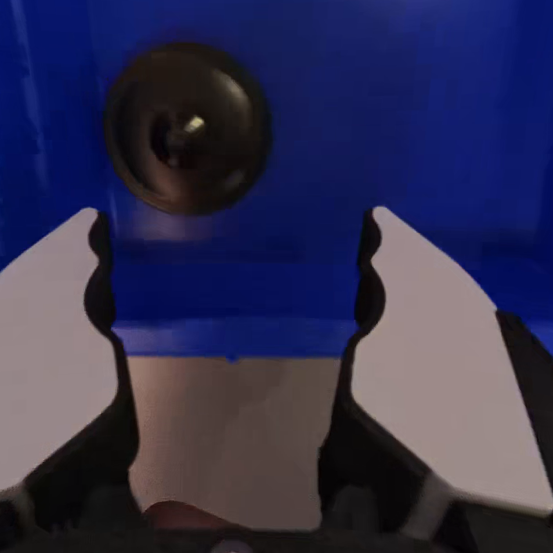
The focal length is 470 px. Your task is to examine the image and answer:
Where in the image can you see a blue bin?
[437, 49]

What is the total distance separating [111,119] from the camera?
0.556 feet

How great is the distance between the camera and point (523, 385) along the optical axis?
0.259 ft

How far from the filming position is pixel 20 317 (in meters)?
0.08

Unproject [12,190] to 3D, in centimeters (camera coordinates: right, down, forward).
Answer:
(-8.2, -2.7, 13.6)

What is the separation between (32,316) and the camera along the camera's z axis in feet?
0.27

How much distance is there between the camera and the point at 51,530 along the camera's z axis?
0.07 meters

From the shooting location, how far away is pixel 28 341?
0.08 m

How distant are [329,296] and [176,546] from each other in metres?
0.14

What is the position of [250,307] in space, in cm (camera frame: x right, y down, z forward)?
(-1.1, 1.1, 17.8)

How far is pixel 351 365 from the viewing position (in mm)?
80

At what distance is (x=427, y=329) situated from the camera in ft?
0.29

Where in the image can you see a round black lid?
(187, 127)
